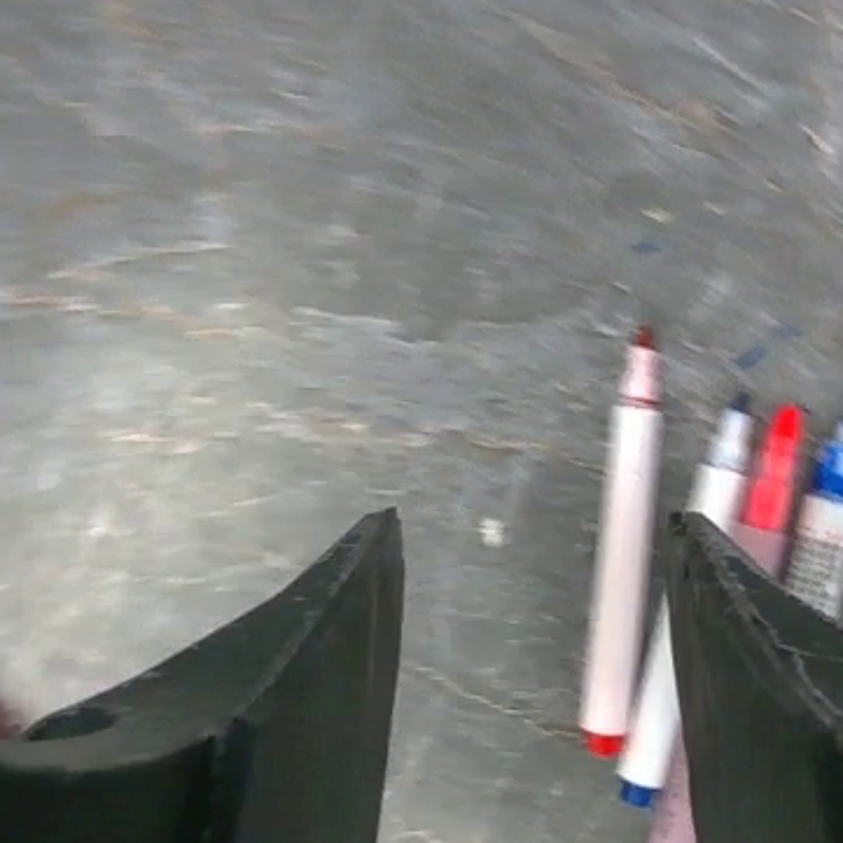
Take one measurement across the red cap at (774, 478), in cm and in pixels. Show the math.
Real size ≈ 2.7 cm
Edges: (761, 529), (795, 405)
Apparent size = √((795 - 761)² + (529 - 405)²) = 129 px
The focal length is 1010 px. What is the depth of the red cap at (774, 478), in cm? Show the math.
Distance from the camera = focal length × real size / apparent size = 1010 × 2.7 / 129 = 21.1 cm
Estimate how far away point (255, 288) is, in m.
0.209
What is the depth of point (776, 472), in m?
0.206
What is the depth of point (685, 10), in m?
0.211
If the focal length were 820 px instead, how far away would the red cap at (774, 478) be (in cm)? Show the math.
Distance from the camera = focal length × real size / apparent size = 820 × 2.7 / 129 = 17.2 cm
